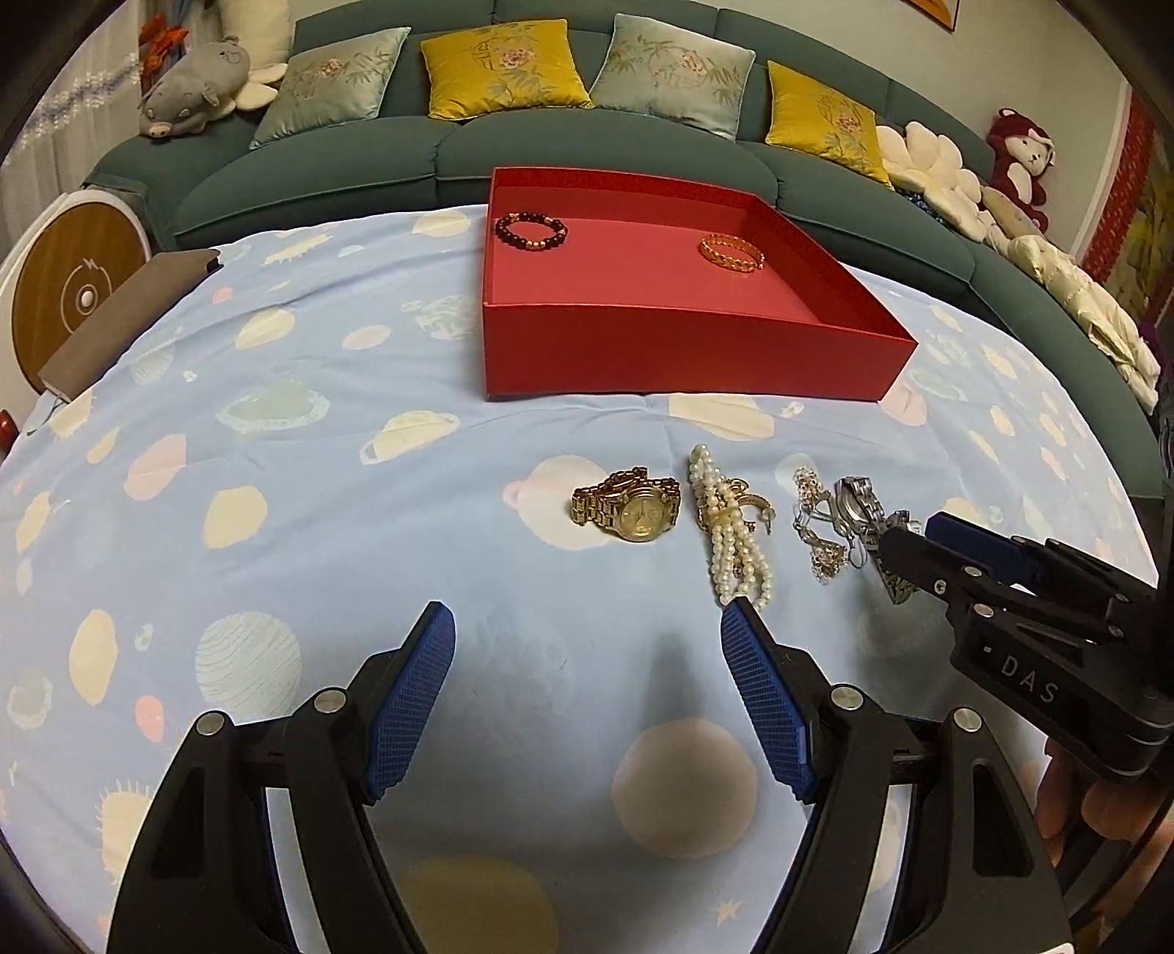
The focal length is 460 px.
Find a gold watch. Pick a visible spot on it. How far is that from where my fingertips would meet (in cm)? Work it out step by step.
Where the fingertips would meet: pixel (588, 612), depth ~ 13.1 cm
Gold watch: pixel (632, 505), depth ~ 16.1 cm
Forward = object depth - fingertip depth = 16.1 - 13.1 = 3.0 cm
Right of the fingertips ~ 1.6 cm
Down from the fingertips ~ -3.0 cm
Total distance = sqrt(forward**2 + right**2 + down**2) = sqrt(3.0**2 + 1.6**2 + (-3.0)**2) = 4.5 cm
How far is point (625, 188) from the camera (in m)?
0.33
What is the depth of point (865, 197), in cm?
77.3
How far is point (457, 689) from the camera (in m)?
0.13
